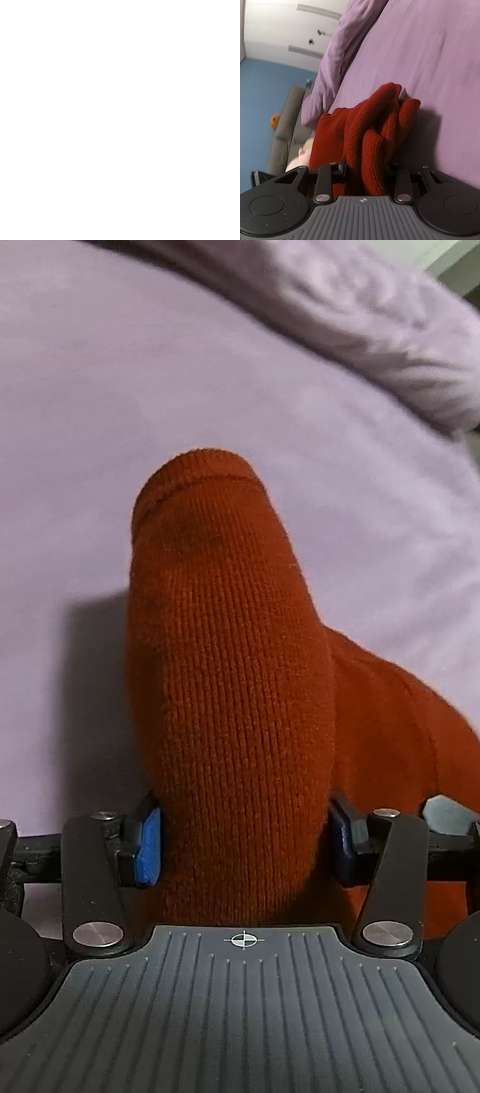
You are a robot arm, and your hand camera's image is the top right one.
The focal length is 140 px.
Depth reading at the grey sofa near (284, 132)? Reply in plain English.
It's roughly 1502 millimetres from the lens.
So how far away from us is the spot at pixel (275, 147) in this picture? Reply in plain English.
1393 millimetres, roughly.
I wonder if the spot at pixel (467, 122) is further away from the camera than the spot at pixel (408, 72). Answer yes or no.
No.
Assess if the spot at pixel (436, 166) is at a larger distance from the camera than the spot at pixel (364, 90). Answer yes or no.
No.
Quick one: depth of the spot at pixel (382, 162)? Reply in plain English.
I'd say 93 millimetres.
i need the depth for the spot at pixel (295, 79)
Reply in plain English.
The spot at pixel (295, 79) sits about 2184 millimetres away.
